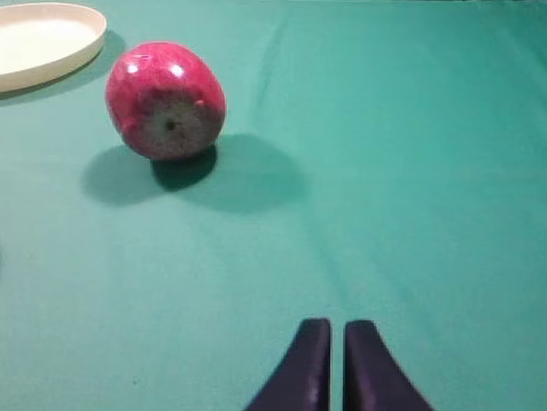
Operator: Check whether the width of the apple is under 10 cm.
A) No B) Yes
Robot: B
Operator: Could you estimate how far the apple is from the camera?
A) 36.3 cm B) 56.2 cm
Robot: A
